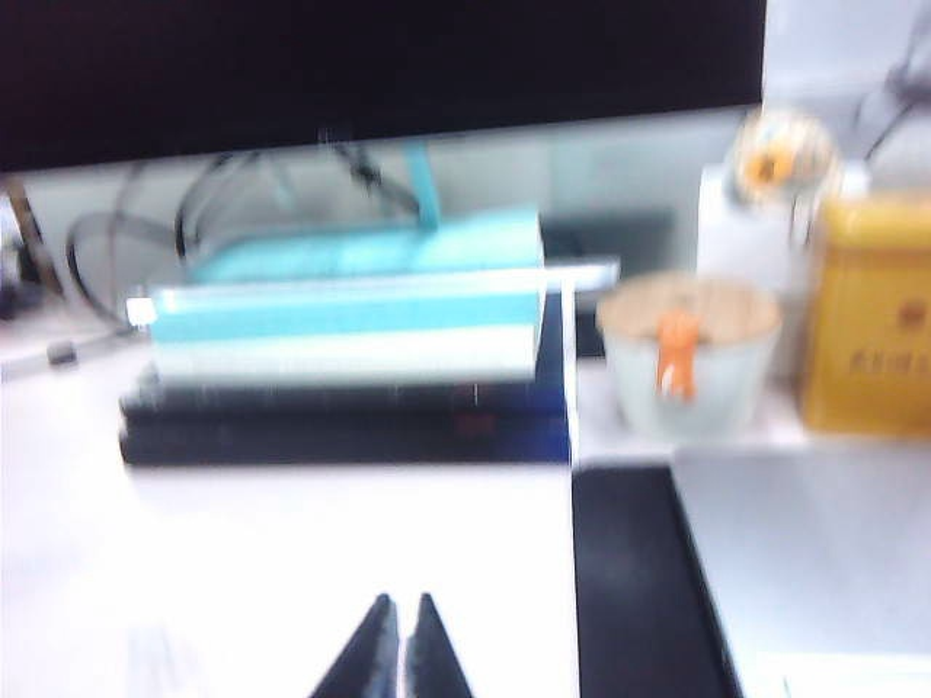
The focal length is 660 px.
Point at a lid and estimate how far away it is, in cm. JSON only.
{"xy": [735, 311], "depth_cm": 38.5}
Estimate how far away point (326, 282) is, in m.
0.435
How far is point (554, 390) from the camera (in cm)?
38.8
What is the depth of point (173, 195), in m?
0.592
